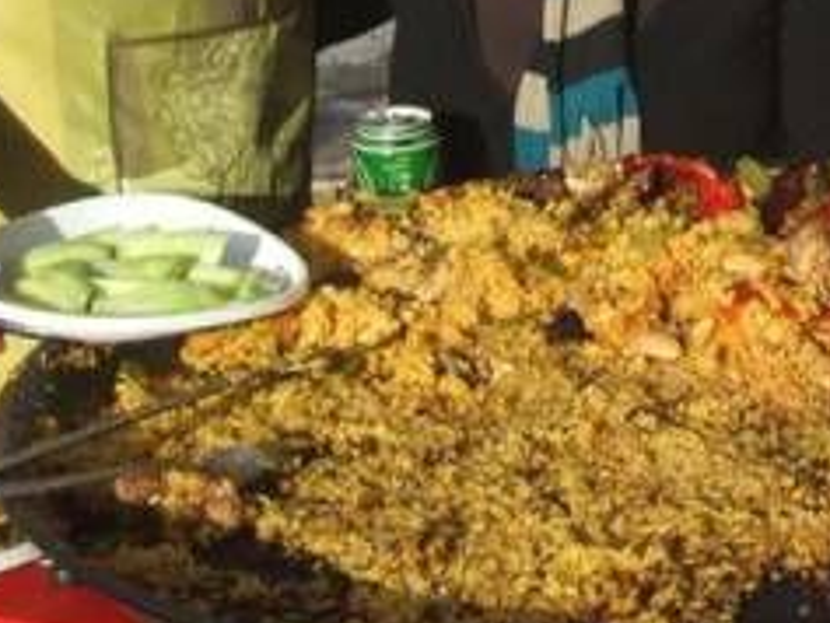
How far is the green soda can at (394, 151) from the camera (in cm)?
298.8
